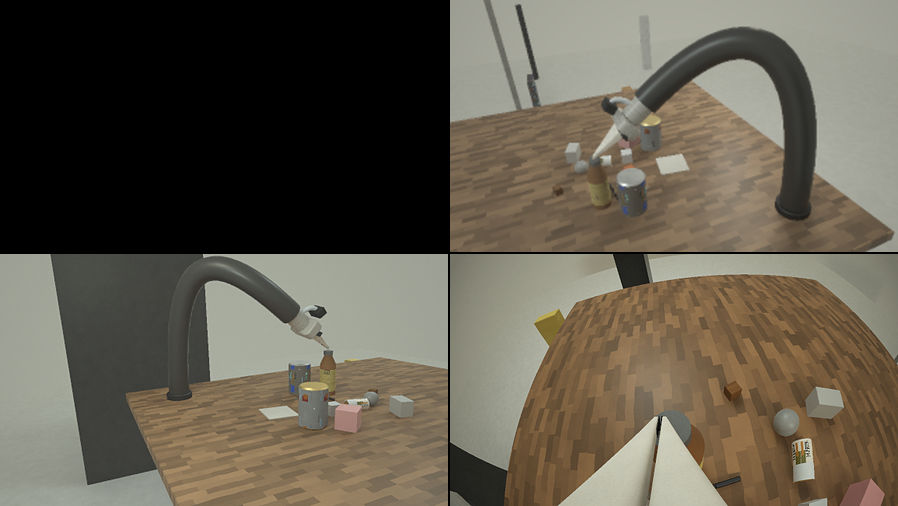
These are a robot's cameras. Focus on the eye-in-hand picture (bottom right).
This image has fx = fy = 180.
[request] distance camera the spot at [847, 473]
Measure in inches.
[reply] Depth: 6.9 in.
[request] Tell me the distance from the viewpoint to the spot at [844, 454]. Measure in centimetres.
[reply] The depth is 19.4 cm.
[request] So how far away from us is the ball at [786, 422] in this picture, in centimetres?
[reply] Approximately 21.9 cm.
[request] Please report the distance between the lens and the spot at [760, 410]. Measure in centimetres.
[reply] I'd estimate 27.8 cm.
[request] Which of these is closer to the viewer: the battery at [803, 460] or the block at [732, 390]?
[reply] Looks like the battery.
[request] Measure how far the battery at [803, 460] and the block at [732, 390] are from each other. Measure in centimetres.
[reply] Looks like 15.8 cm.
